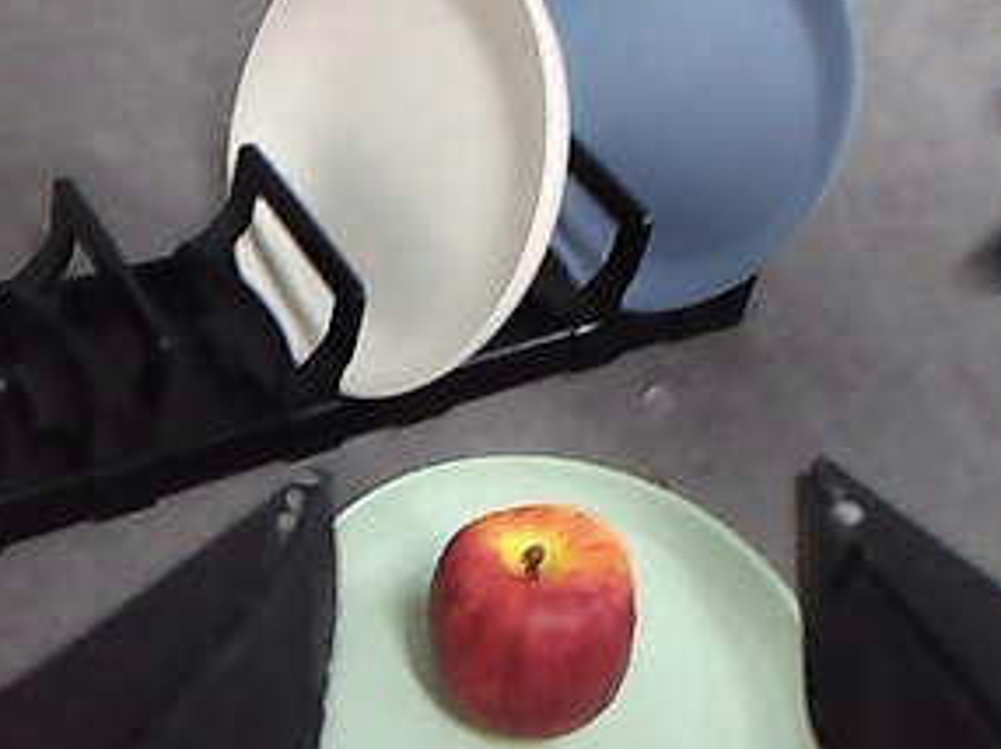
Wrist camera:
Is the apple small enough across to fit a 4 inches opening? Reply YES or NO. YES.
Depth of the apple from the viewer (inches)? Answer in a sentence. The distance from the camera to the apple is 21 inches.
